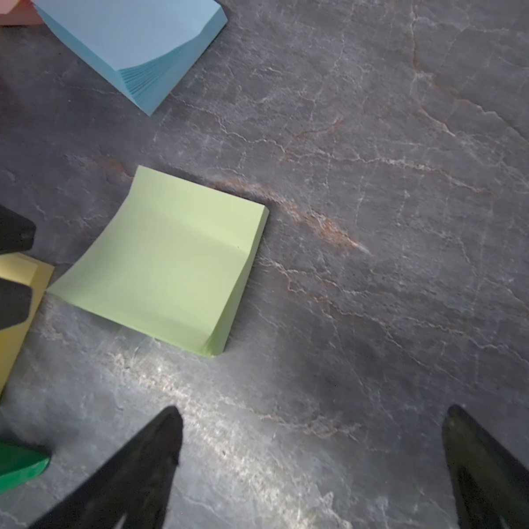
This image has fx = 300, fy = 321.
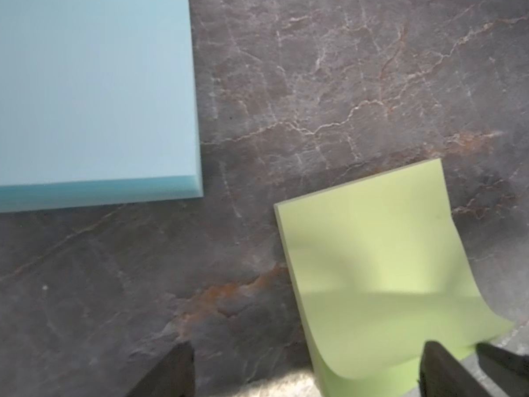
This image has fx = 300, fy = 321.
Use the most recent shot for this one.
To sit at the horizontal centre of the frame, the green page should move left.
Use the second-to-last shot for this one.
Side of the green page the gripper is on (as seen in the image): right
